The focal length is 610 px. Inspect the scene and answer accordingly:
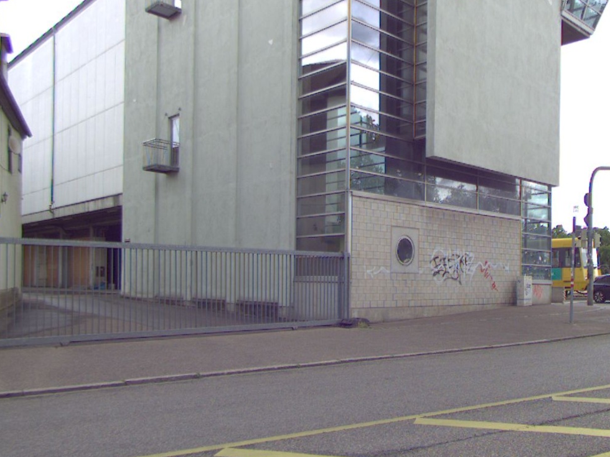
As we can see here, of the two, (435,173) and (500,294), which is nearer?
(435,173)

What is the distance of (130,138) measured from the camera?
2788 cm

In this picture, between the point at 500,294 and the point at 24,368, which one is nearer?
the point at 24,368

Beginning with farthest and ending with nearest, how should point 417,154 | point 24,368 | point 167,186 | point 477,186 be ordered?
1. point 167,186
2. point 477,186
3. point 417,154
4. point 24,368

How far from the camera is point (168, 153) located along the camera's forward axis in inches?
1018

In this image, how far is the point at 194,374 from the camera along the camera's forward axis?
368 inches

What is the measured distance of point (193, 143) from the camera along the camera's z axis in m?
24.0

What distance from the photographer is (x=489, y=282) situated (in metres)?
22.3

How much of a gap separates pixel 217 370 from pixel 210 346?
229cm

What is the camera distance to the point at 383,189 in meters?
18.7

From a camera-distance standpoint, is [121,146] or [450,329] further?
[121,146]

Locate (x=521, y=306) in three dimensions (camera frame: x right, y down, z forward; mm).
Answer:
(7318, 2536, 20076)

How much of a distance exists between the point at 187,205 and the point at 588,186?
55.2 ft

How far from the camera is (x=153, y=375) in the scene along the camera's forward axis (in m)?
9.14

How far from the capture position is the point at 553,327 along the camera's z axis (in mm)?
14883

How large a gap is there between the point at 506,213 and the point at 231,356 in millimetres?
15749

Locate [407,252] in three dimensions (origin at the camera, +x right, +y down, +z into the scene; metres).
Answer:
(3.28, 0.74, 19.30)

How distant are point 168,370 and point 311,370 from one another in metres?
2.16

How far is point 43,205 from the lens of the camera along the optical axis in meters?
40.7

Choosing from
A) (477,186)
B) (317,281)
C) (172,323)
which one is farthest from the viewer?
(477,186)

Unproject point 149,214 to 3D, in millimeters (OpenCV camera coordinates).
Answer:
(-6406, -539, 26189)

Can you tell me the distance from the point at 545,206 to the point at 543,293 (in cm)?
355

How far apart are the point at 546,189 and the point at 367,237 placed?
36.4 ft
